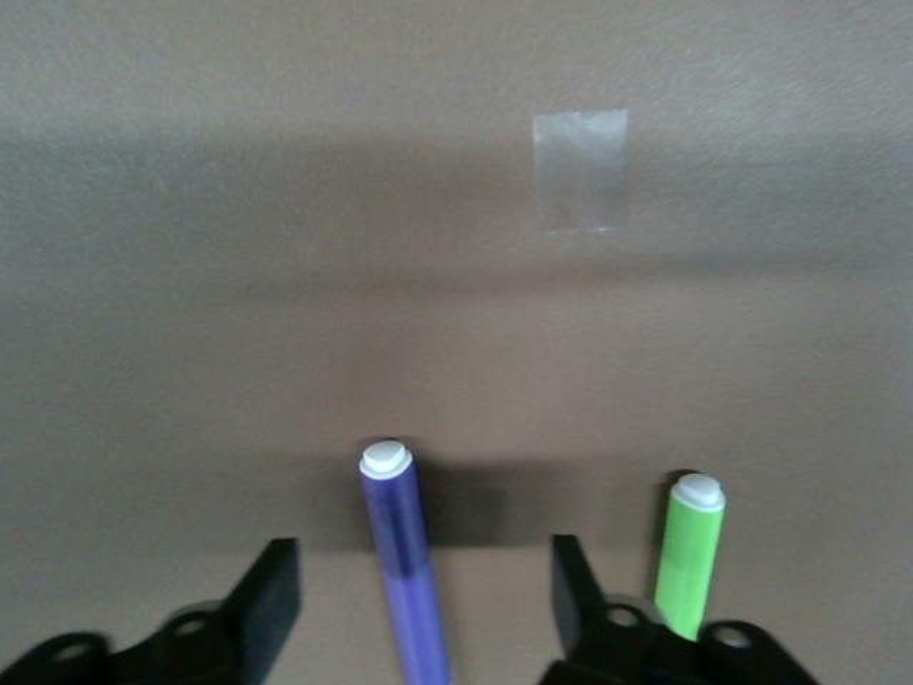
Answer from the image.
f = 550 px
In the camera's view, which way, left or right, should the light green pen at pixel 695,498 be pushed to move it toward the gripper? left
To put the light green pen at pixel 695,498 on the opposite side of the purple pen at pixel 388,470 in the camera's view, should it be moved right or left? left
